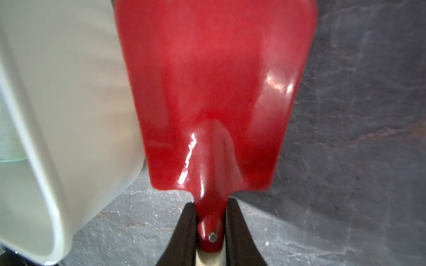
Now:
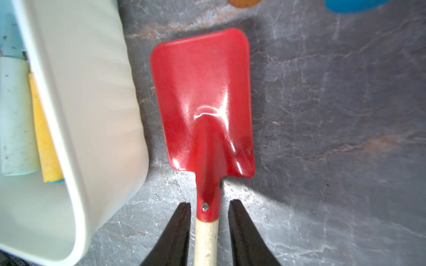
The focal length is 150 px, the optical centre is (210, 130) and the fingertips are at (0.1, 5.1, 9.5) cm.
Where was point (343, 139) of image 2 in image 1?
[383, 121]
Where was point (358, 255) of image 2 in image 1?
[389, 261]
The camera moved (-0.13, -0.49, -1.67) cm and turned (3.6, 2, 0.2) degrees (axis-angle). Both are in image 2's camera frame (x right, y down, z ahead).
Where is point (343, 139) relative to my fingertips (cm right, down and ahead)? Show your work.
Same point in image 1: (383, 121)
Lens distortion: small
Without the rotation = (383, 121) rotated by (-3.6, -2, -0.2) degrees = (371, 130)
Parallax in x = 371 − 343 = 28 px
Pixels from centre = 371 − 210 = 161 px
Depth = (focal length × move right − pixels from centre × move ahead) / parallax = (150 × (-0.13) − 161 × (-1.67)) / 28 = (-19.5 − (-268.87)) / 28 = 249.37 / 28 = 8.9 cm
Right of the camera = (x − centre x) × depth / focal length = (343 − 210) × 8.9 / 150 = 7.9 cm
Down from the camera = (y − centre y) × depth / focal length = (139 − 130) × 8.9 / 150 = 0.5 cm
From the fingertips = (right, down, depth) − fingertips = (7.9, 0.5, 8.9) − (0.1, 5.1, 9.5) = (7.8, -4.6, -0.6) cm
Between the fingers? no
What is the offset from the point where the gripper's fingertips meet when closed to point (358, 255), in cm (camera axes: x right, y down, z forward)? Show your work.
Same point in image 1: (389, 261)
Lens distortion: small
Without the rotation = (389, 261) rotated by (-3.6, -2, -0.2) degrees = (387, 272)
Parallax in x = 387 − 358 = 29 px
Pixels from centre = 387 − 210 = 177 px
Depth = (focal length × move right − pixels from centre × move ahead) / parallax = (150 × (-0.13) − 177 × (-1.67)) / 29 = (-19.5 − (-295.59)) / 29 = 276.09 / 29 = 9.5 cm
Right of the camera ≈ 9.5 cm
Down from the camera ≈ 7.5 cm
From the fingertips = (right, down, depth) − fingertips = (9.5, 7.5, 9.5) − (0.1, 5.1, 9.5) = (9.4, 2.4, 0.0) cm
Between the fingers? no
